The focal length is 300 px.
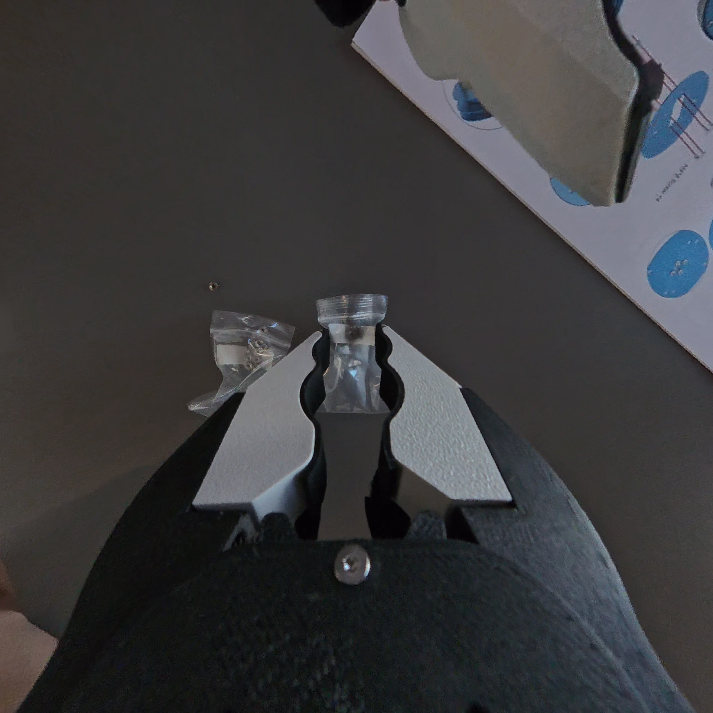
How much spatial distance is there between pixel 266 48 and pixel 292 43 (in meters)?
0.01

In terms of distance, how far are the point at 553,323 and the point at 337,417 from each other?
5.22 inches

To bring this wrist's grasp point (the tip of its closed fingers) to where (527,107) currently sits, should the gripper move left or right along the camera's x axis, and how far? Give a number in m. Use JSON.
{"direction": "right", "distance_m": 0.036}

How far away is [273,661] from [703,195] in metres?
0.26

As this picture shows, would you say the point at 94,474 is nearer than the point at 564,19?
No

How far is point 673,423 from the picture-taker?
189 mm

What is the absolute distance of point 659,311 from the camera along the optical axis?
17.1cm

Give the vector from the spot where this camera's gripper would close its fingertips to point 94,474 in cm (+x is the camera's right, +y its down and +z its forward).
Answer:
(-14.2, 7.8, 1.1)

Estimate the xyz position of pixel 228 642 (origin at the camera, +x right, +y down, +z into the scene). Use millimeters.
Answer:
(-18, 40, 42)

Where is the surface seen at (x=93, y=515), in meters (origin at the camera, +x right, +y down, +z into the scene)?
(-0.149, 0.090, 0.169)

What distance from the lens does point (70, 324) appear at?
0.15m

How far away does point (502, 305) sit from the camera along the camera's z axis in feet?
0.54

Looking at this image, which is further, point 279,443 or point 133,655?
point 279,443

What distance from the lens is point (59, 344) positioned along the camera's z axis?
149 mm

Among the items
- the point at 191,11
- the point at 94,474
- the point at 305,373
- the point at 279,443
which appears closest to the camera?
the point at 279,443

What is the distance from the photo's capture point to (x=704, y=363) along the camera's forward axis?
0.591ft

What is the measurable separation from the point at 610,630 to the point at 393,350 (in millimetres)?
85

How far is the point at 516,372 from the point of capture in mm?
173

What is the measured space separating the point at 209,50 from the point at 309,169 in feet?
0.20

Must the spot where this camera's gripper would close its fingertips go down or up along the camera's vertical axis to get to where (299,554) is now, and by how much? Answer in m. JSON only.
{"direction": "down", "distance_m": 0.047}

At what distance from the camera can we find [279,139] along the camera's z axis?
13.8 centimetres

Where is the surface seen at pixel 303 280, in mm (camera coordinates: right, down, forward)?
(-27, -39, 153)

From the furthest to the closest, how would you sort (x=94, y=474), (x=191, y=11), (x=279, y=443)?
(x=94, y=474), (x=191, y=11), (x=279, y=443)

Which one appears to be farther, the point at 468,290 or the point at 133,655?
the point at 468,290

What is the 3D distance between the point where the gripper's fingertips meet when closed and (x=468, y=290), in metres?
0.07

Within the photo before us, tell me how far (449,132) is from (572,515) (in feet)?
0.53

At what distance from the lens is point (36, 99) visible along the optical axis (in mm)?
127
